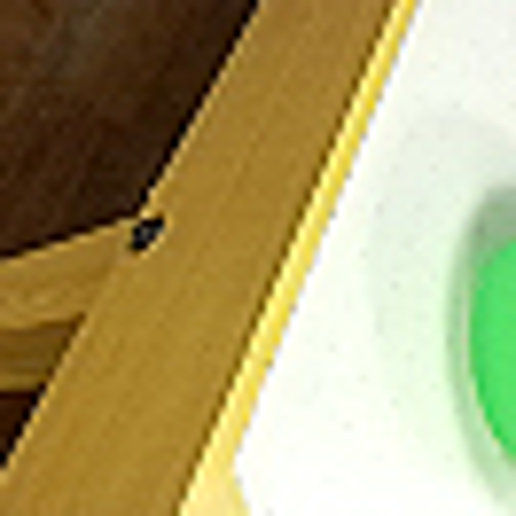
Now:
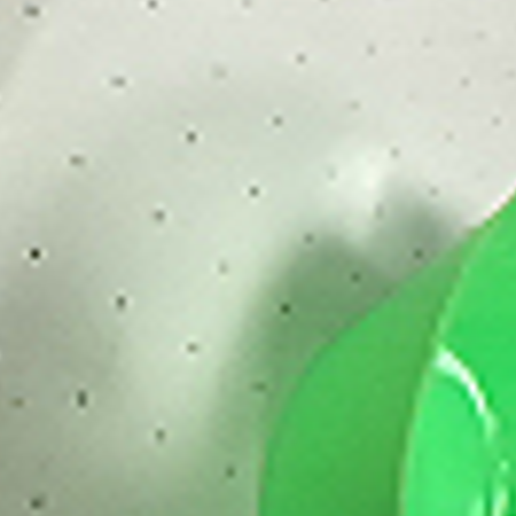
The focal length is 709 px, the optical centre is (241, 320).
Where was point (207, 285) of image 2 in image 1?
[452, 205]
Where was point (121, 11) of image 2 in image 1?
[422, 69]
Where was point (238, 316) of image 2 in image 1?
[463, 224]
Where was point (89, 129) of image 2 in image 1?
[413, 119]
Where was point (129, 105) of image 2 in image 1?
[425, 112]
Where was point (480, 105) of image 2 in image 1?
out of view
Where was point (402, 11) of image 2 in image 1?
out of view
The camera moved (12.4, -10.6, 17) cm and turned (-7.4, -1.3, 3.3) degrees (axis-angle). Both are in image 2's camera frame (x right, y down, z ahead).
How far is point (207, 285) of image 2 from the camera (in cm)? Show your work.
Match in image 1: (452, 205)
Lens distortion: small
With the camera's turn undone = (452, 205) rotated by (7.4, 1.3, -3.3) degrees = (467, 94)
Disparity in x = 467 - 207 = 260 px
Pixels from centre = 467 - 241 = 226 px
Depth = (focal length · move right - pixels from centre · move ahead) / disparity = (709 · 12.4 - 226 · 17) / 260 = (8791.6 - 3842) / 260 = 4949.6 / 260 = 19.0 cm
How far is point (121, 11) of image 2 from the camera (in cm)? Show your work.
Match in image 1: (422, 69)
Lens distortion: small
With the camera's turn undone = (422, 69) rotated by (7.4, 1.3, -3.3) degrees = (432, -53)
Disparity in x = 432 - 121 = 311 px
Pixels from centre = 432 - 241 = 191 px
Depth = (focal length · move right - pixels from centre · move ahead) / disparity = (709 · 12.4 - 191 · 17) / 311 = (8791.6 - 3247) / 311 = 5544.6 / 311 = 17.8 cm
